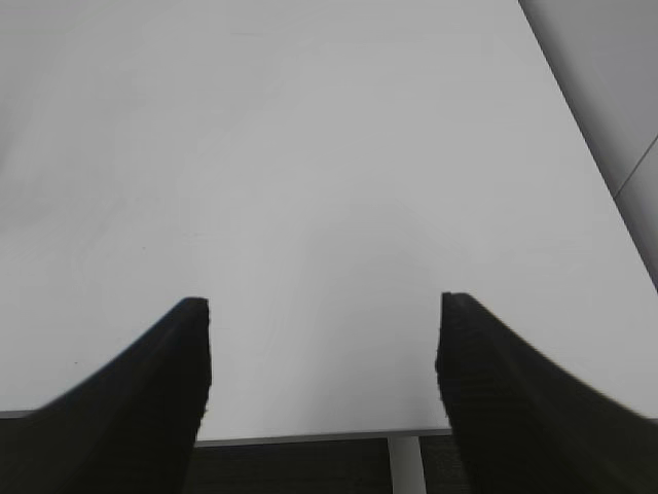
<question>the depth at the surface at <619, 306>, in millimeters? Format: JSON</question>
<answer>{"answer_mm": 364}</answer>
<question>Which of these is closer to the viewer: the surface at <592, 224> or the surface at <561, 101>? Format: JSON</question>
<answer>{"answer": "surface at <592, 224>"}</answer>
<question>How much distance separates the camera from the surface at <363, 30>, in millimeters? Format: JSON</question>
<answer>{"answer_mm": 557}</answer>
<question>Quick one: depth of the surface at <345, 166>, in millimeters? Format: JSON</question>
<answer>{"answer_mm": 446}</answer>
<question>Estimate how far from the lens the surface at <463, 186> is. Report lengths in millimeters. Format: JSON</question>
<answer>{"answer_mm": 429}</answer>
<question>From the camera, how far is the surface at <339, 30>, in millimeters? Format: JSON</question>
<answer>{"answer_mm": 558}</answer>
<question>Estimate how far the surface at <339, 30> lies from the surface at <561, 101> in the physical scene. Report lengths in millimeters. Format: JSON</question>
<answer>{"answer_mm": 243}</answer>
